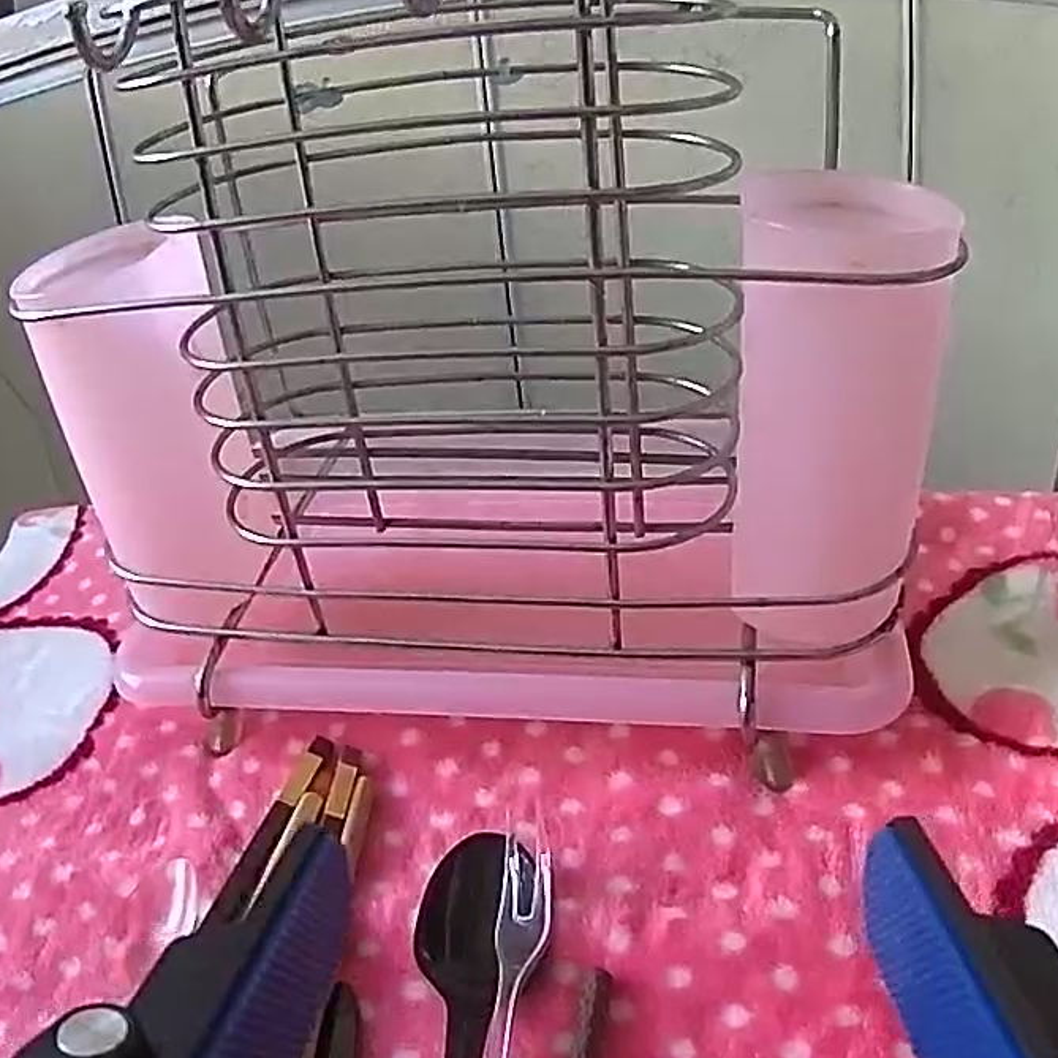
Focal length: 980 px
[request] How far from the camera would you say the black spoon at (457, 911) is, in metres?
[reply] 0.250 metres
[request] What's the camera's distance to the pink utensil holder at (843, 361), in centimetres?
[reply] 22.5 centimetres
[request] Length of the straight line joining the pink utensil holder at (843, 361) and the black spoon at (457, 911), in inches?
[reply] 6.8 inches
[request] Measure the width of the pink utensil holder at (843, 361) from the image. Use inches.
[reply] 2.0 inches
